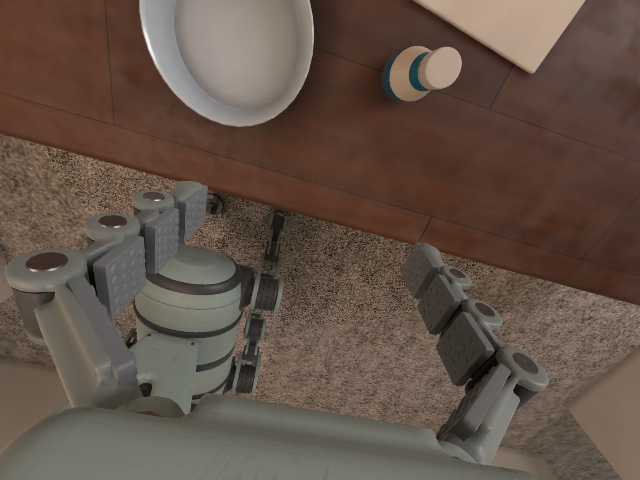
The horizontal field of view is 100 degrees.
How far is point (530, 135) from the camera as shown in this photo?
0.299 m

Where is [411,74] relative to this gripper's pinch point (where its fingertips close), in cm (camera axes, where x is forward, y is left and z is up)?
(5.7, -7.5, 12.3)

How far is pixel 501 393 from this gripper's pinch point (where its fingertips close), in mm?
104

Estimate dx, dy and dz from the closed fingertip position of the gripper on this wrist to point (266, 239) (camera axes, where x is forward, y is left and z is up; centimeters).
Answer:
(107.3, 24.0, -0.2)

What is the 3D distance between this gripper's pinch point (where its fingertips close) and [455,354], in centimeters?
8.8

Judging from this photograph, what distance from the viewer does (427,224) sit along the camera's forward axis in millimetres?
352

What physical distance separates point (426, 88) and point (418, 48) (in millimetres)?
48

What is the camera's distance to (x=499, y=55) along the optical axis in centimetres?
26.4

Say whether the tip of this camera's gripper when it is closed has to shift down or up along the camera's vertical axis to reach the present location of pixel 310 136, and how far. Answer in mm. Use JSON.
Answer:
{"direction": "up", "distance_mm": 112}

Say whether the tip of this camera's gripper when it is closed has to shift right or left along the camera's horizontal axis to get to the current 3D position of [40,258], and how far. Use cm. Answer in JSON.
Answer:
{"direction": "left", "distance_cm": 6.7}

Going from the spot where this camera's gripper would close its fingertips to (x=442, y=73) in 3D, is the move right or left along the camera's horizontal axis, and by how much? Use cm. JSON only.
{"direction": "right", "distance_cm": 8.6}

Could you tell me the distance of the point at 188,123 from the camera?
29.7 cm

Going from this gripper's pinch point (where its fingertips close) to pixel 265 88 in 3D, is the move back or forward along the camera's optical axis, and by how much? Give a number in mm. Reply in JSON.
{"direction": "forward", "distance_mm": 126}

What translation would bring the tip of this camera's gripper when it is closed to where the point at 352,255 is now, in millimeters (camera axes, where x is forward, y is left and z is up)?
(1108, -157, -77)

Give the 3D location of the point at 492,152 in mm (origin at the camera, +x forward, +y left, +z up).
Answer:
(308, -198, 101)

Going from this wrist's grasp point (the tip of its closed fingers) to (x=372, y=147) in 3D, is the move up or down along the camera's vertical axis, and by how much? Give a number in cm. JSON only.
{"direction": "up", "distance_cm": 10.2}

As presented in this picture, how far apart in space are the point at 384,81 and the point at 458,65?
0.096 metres

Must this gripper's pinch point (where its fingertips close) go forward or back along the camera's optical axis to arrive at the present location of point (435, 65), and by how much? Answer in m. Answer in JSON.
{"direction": "forward", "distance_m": 0.027}

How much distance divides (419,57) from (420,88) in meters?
0.021

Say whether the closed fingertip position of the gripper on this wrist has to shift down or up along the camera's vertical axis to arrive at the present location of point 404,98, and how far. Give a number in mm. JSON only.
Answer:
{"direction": "up", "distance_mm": 123}
